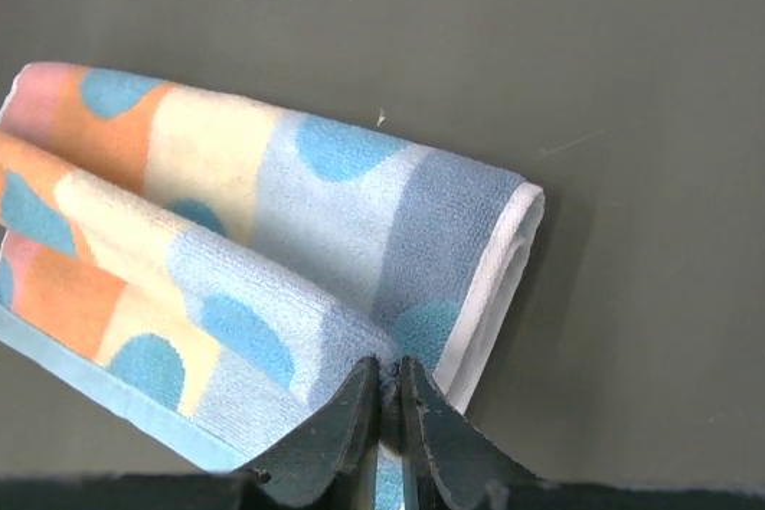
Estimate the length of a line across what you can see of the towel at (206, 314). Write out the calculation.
True size ≈ 14.0 cm
Edges: (172, 447), (261, 102)
Size in the image = √((261 − 172)² + (447 − 102)²) = 356 px
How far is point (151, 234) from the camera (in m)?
0.183
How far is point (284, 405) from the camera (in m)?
0.205
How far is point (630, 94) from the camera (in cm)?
18.5
